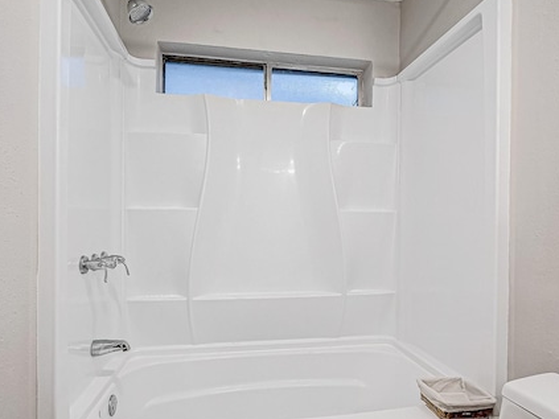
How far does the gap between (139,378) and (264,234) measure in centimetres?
99

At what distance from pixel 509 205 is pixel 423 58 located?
0.96 m

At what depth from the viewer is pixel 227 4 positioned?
2154 mm

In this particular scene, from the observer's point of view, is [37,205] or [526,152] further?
[526,152]

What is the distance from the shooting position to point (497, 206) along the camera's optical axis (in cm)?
138

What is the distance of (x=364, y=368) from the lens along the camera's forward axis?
6.65 feet

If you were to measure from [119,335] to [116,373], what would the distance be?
247mm

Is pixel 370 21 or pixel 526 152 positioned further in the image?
pixel 370 21

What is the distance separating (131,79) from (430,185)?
5.66 feet

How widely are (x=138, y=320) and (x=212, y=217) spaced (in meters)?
0.69

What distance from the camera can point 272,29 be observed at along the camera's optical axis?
2197 millimetres

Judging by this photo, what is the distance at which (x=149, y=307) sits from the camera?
197 cm

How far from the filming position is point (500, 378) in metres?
1.33

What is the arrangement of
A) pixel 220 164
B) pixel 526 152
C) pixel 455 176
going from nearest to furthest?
pixel 526 152, pixel 455 176, pixel 220 164

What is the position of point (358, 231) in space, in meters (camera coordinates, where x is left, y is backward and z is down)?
(-0.48, -2.18, 0.14)

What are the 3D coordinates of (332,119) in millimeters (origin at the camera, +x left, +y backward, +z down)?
(-318, -2193, -534)

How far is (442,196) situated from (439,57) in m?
0.71

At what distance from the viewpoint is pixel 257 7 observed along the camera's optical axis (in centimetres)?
218

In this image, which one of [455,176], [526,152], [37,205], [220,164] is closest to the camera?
[37,205]

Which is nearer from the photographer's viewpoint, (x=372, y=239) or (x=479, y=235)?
(x=479, y=235)

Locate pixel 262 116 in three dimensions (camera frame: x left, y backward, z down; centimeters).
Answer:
(10, -212, -53)

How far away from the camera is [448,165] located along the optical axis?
5.74 ft

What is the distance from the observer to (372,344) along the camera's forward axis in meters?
2.13
